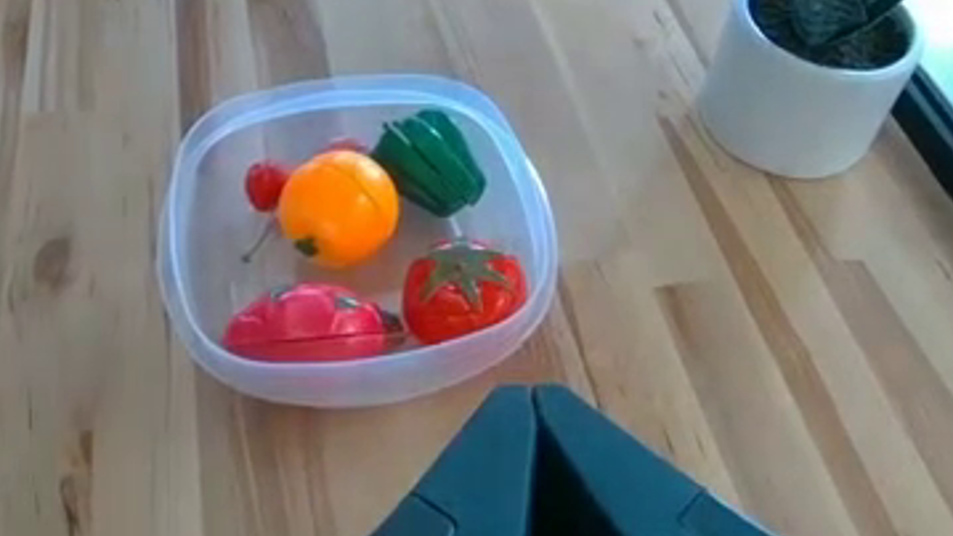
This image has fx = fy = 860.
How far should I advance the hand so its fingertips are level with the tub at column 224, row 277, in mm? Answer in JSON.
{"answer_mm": 305}
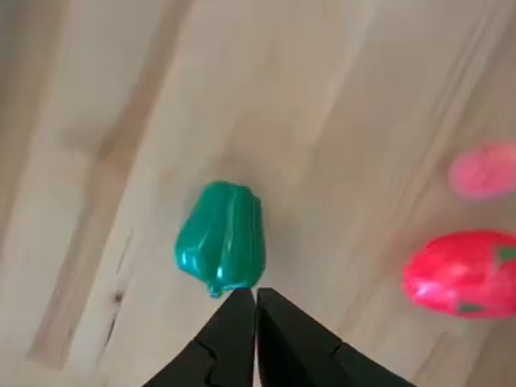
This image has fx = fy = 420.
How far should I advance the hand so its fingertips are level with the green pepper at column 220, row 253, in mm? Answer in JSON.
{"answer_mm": 94}
